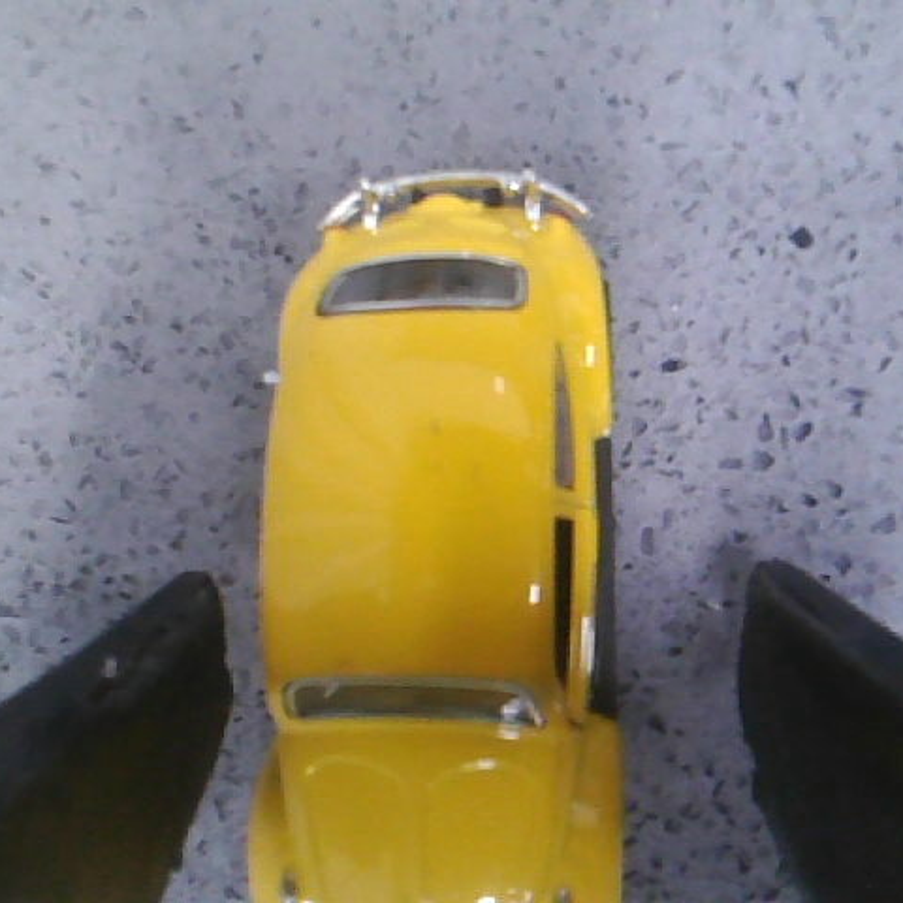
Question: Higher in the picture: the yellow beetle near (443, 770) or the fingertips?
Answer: The fingertips

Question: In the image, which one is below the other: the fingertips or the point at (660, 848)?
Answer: The point at (660, 848)

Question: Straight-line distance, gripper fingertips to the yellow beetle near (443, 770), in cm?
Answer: Around 1.5 cm

